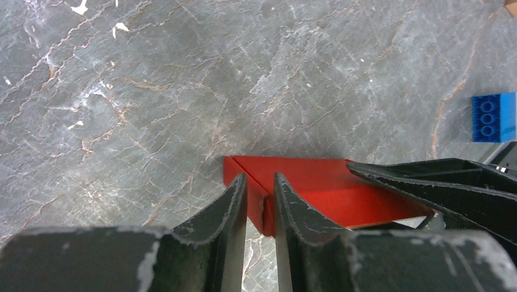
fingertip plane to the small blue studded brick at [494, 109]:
17.3 centimetres
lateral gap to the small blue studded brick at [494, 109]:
right: 30.8 centimetres
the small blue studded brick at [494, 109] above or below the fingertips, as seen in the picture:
above
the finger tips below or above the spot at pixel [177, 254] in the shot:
above
